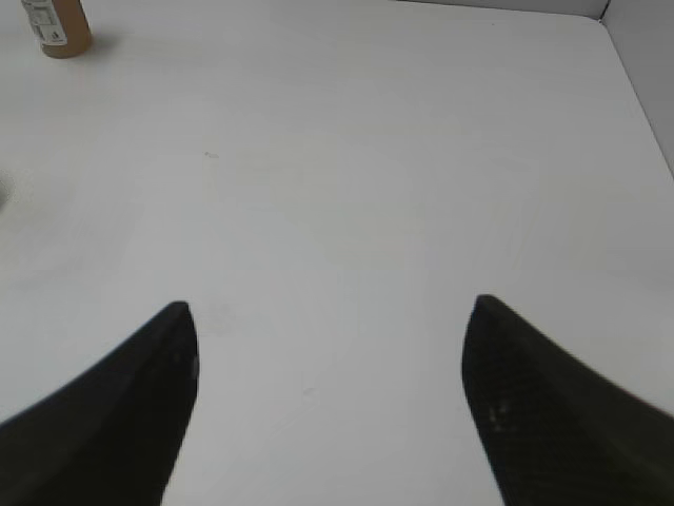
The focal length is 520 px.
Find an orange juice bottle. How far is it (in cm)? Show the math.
Location: (56, 25)
Edges: (34, 33), (84, 16)
Span in the image = sqrt((84 - 34)^2 + (33 - 16)^2) = 53 px
Real span: about 5.0 cm
Depth = focal length * real span / span in the image = 520 * 5.0 / 53 = 49.1 cm
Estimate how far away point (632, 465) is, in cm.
6.2
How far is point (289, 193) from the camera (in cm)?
42.5
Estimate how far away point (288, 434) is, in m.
0.31
